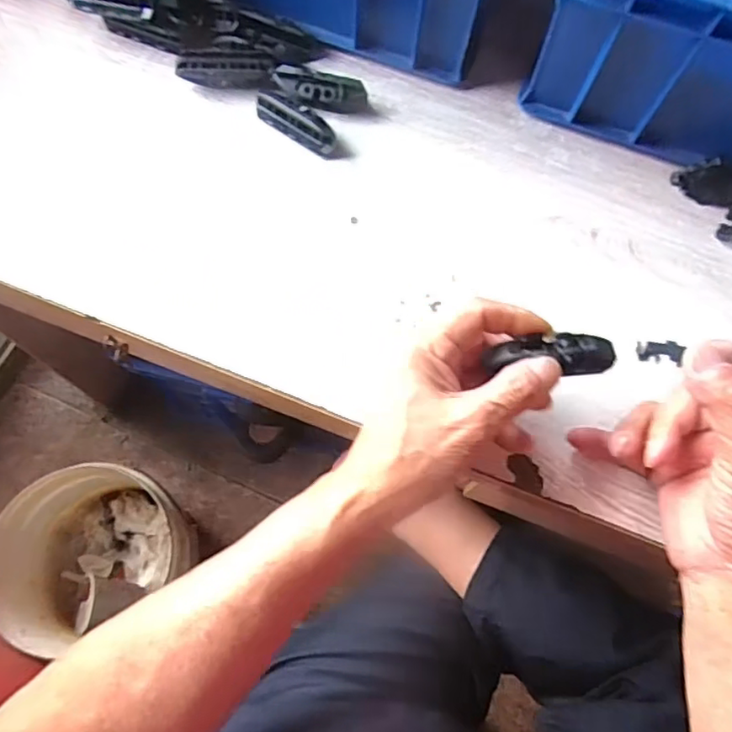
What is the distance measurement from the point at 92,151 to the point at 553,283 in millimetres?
357

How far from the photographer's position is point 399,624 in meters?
0.522

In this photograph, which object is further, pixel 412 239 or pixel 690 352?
pixel 412 239

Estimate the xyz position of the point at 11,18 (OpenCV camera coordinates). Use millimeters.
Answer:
(-284, -278, 462)

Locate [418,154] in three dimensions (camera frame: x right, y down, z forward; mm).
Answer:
(40, -162, 440)

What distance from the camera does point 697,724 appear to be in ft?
0.950

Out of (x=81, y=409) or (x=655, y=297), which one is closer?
(x=655, y=297)

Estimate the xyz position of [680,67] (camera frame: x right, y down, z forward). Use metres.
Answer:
(0.206, -0.196, 0.378)

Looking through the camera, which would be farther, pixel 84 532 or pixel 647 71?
pixel 84 532

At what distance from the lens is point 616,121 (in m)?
0.437

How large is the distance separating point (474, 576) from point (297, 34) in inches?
19.23

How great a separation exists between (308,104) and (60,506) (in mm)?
787

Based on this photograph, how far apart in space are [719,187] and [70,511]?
98.5 centimetres

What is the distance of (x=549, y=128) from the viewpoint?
0.453 metres

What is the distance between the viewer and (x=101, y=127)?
44.2 cm

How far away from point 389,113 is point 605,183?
17.5cm

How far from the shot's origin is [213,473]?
1104mm

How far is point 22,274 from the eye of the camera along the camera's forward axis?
1.264ft

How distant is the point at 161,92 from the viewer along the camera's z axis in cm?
44.7

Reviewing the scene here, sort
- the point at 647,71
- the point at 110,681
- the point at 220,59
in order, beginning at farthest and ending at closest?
the point at 220,59 → the point at 647,71 → the point at 110,681

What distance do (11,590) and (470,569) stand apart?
677mm

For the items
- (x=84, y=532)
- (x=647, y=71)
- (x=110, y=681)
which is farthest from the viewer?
(x=84, y=532)

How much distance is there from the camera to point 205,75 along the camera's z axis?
437 millimetres
